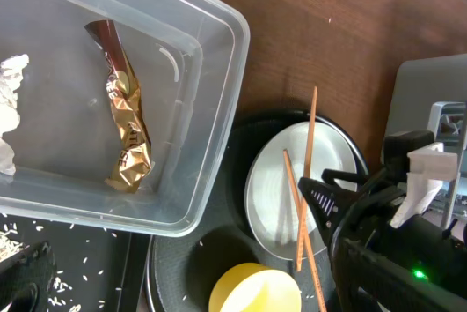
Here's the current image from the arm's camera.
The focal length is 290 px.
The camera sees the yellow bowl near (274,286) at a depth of 37 centimetres.
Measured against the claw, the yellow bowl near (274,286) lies right.
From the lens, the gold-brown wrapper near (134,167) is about 28 centimetres away.
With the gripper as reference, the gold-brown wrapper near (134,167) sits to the left.
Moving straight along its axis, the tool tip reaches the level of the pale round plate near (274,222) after 24 centimetres.
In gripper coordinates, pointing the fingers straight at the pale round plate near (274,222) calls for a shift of 11 centimetres to the right and 18 centimetres down.
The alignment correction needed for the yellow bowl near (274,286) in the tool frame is 10 centimetres to the right and 24 centimetres down.
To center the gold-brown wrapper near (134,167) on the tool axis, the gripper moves 6 centimetres to the left and 6 centimetres down.
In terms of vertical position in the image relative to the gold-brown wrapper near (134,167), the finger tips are further down.
